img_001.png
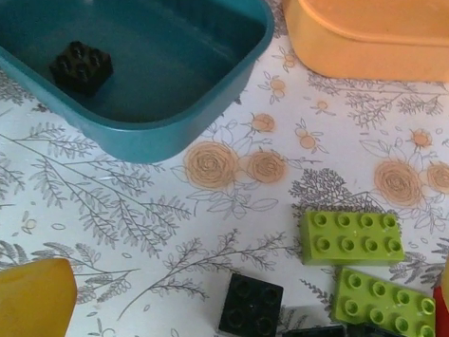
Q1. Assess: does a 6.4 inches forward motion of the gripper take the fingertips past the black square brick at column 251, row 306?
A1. yes

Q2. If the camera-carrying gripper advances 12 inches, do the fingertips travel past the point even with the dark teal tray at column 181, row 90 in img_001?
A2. yes

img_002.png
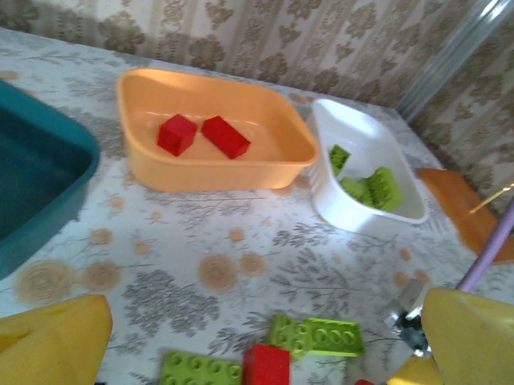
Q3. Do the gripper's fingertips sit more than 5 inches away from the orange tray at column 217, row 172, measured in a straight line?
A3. yes

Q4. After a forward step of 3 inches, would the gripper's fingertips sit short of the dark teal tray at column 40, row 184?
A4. yes

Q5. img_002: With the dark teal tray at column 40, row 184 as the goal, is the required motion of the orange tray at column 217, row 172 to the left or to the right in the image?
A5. left

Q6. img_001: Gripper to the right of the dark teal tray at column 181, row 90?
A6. yes

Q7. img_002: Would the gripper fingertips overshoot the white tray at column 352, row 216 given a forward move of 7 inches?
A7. no

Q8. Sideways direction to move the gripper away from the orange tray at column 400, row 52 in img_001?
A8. left

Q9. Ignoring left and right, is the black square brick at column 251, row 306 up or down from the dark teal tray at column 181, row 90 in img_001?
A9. down

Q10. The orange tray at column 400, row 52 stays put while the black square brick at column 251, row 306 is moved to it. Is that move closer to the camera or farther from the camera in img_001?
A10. farther

